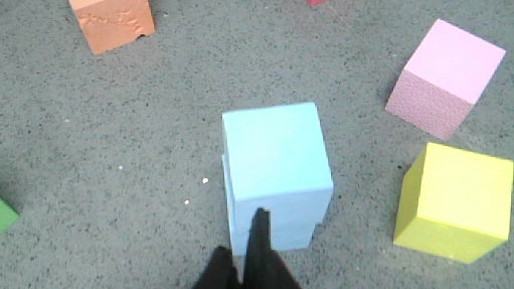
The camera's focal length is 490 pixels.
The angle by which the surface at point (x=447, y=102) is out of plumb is 1 degree.
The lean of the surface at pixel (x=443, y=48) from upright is 89 degrees.
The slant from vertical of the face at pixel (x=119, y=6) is 2 degrees.
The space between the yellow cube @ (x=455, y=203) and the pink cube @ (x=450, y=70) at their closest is 4.1cm.
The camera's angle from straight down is 29 degrees.
